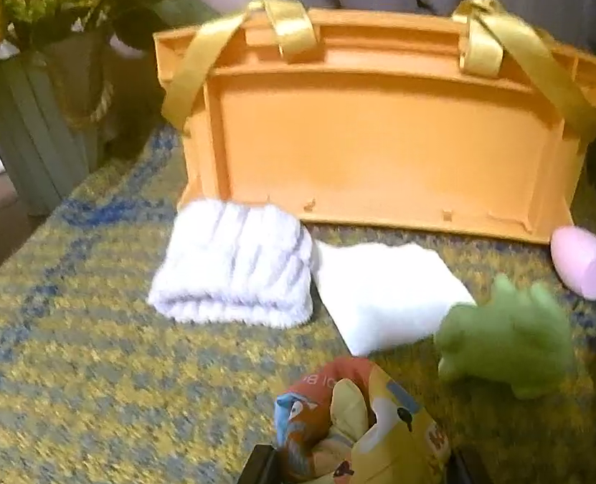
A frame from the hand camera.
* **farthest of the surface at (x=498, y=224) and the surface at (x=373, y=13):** The surface at (x=373, y=13)
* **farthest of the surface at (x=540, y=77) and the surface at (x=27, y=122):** The surface at (x=27, y=122)
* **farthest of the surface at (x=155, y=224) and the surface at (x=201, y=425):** The surface at (x=155, y=224)
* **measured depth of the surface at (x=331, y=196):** 300 mm
